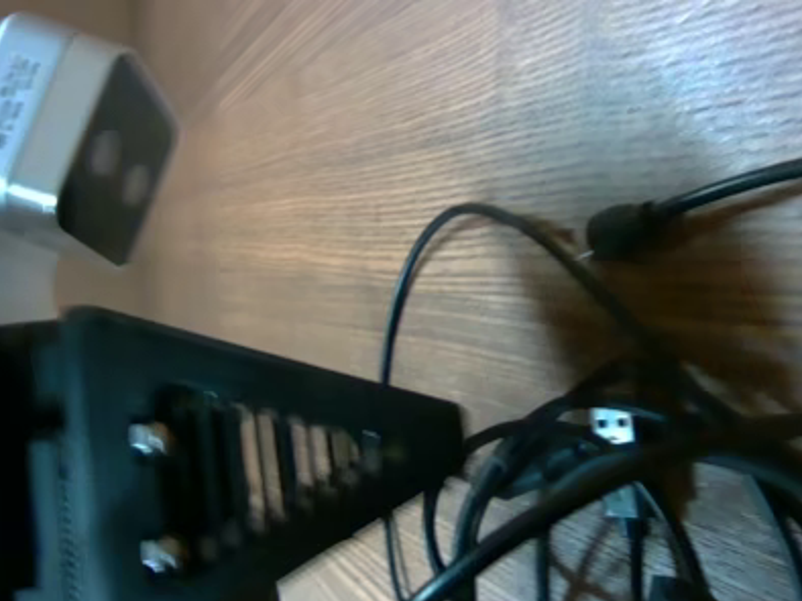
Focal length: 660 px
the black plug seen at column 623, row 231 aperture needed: 1.2cm
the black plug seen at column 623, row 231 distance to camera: 15.5cm
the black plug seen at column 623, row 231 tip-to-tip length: 1.9cm
